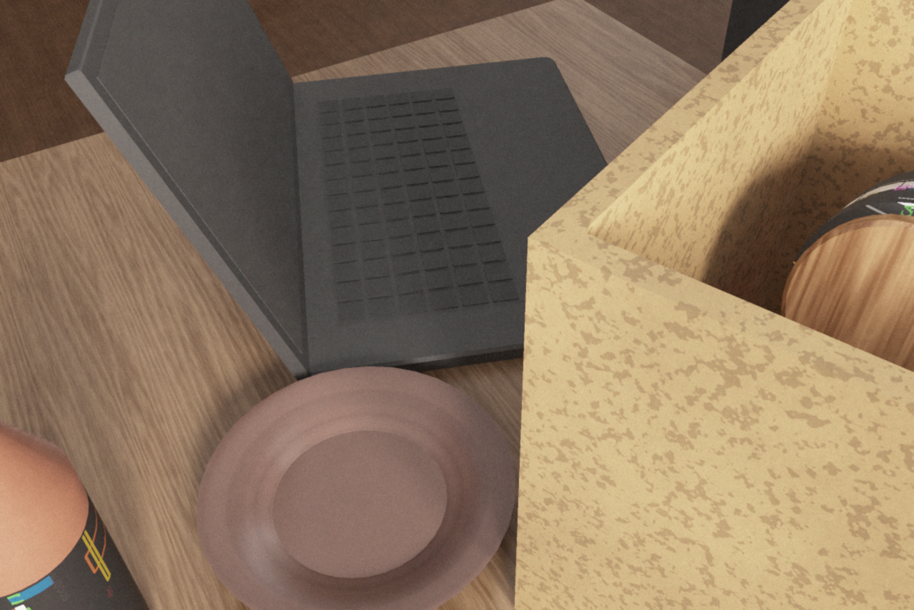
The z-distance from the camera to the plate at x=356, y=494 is 45.2 cm.
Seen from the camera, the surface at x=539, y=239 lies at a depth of 25.7 cm.
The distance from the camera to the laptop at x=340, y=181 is 63.9 cm.
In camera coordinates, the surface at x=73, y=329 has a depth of 55.2 cm.
